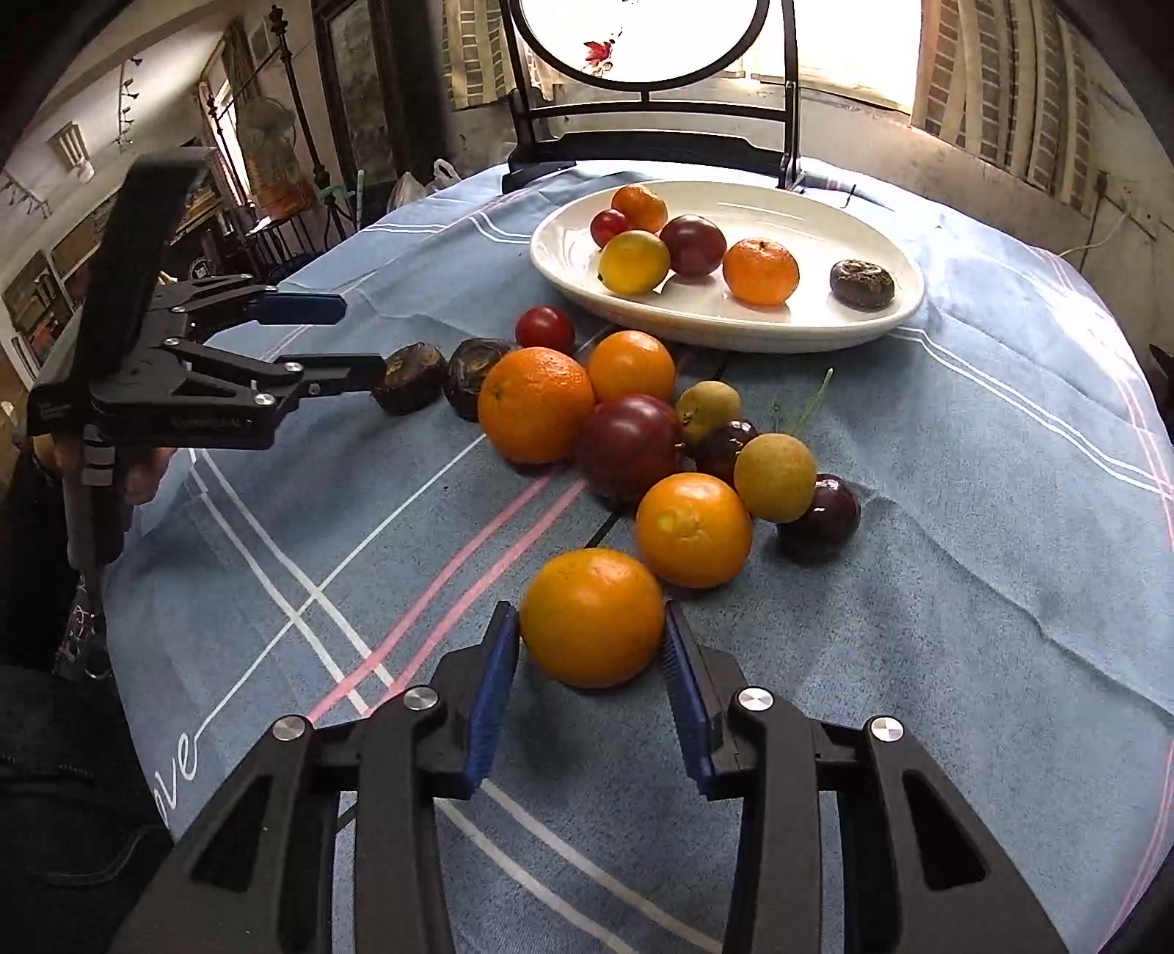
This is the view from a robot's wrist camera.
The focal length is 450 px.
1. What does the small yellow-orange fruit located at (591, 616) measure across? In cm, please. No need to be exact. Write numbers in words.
Four centimetres
